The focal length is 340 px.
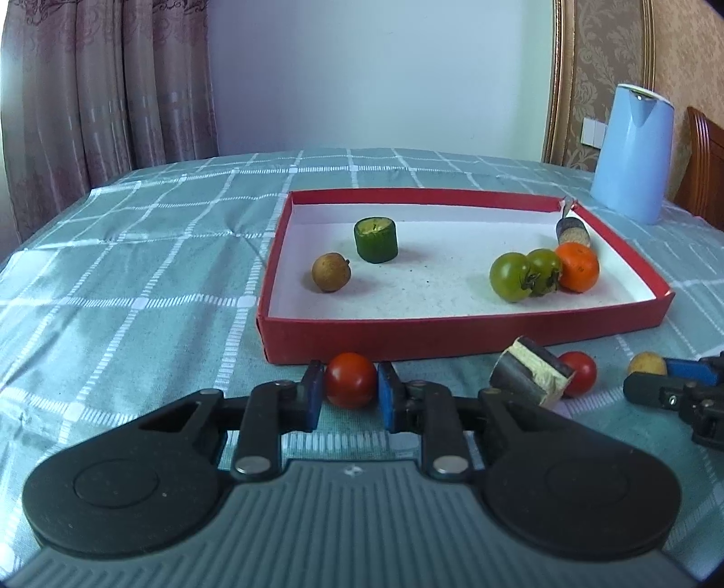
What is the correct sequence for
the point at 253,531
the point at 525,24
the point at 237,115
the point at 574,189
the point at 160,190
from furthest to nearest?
the point at 237,115, the point at 525,24, the point at 574,189, the point at 160,190, the point at 253,531

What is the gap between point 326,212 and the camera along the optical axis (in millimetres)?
319

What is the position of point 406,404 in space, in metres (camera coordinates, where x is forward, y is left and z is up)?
(0.099, -0.016, -0.036)

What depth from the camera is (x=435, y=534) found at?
42mm

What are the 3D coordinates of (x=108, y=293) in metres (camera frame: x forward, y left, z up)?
(0.229, 0.204, -0.005)

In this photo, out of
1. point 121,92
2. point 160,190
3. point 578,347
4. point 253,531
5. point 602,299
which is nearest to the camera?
point 253,531

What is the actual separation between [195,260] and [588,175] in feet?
2.705

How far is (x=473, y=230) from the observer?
0.318 m

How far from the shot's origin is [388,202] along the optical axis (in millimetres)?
321

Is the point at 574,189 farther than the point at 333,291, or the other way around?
the point at 574,189

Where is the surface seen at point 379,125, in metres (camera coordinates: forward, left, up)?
(1.074, -0.092, 0.561)

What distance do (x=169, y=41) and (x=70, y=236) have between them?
950 mm

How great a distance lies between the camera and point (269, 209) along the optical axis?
0.361 metres

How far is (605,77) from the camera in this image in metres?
0.687

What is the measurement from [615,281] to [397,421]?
0.937 ft

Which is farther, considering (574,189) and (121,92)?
(121,92)

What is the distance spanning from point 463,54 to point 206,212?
0.999 metres

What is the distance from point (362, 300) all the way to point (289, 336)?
74mm

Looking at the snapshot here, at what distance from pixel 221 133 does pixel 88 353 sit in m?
1.251

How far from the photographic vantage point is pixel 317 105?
3.505ft

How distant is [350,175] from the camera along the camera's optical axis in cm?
46.8

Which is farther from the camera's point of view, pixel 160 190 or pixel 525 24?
pixel 525 24

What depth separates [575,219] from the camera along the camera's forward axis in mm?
280
